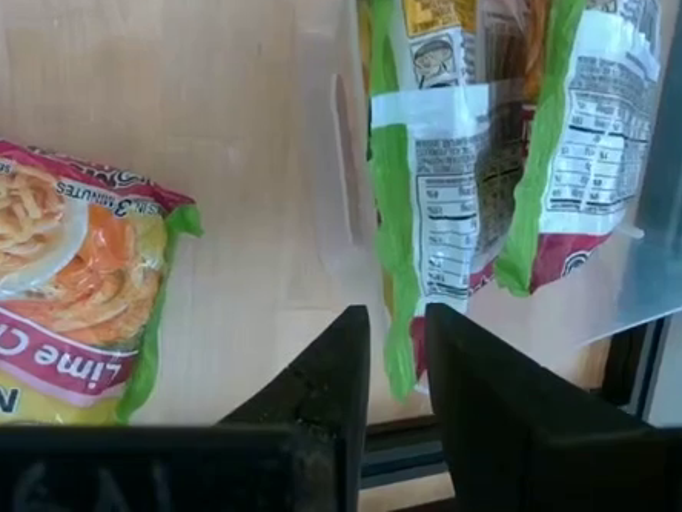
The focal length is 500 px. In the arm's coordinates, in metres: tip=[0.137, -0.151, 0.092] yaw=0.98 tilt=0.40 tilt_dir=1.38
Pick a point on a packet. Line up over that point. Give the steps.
Packet: at (14, 237)
Where the gripper would land: (277, 236)
Error right in the picture ≈ -0.086 m
Error up in the picture ≈ 0.011 m
Picture right, in the arm's axes = (cos(yaw), sin(yaw)) = (cos(0.98), sin(0.98)) = (0.557, 0.830)
Picture up, in the arm's axes = (-sin(yaw), cos(yaw)) = (-0.830, 0.557)
Move = error right × picture right + error up × picture up = -0.086 × (0.557, 0.830) + 0.011 × (-0.830, 0.557) = (-0.057, -0.065) m
New position = tip + move = (0.137, -0.151) + (-0.057, -0.065) = (0.080, -0.216) m
Distance to move = √((-0.057)² + (-0.065)²) = 0.086 m
Lined up already (within 0.02 m)? 0.086 ≥ 0.02, so no
